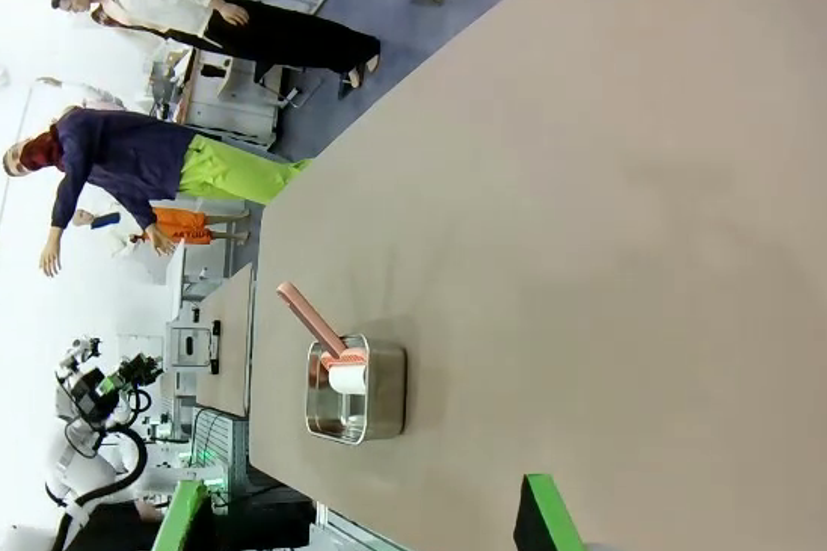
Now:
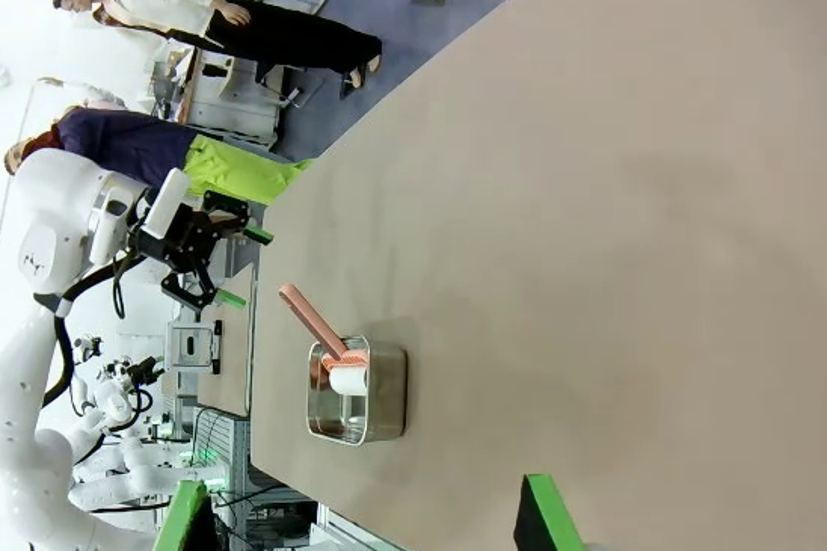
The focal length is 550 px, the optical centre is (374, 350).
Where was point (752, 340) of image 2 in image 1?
[752, 337]
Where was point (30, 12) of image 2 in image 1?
[29, 12]
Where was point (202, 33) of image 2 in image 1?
[201, 34]
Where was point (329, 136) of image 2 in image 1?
[328, 136]
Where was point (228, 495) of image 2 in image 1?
[227, 496]
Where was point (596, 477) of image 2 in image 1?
[597, 475]
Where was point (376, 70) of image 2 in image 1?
[374, 70]
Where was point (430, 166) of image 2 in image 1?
[429, 165]
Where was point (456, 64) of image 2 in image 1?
[455, 62]
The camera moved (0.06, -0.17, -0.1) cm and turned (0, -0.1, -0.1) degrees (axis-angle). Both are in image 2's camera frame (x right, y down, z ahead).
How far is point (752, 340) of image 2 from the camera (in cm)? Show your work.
Match in image 1: (752, 337)
Lens distortion: too large to triangulate
Depth ≈ 27.5 cm
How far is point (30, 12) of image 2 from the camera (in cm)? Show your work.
Match in image 1: (29, 12)
Lens distortion: too large to triangulate
Depth ≈ 338.1 cm
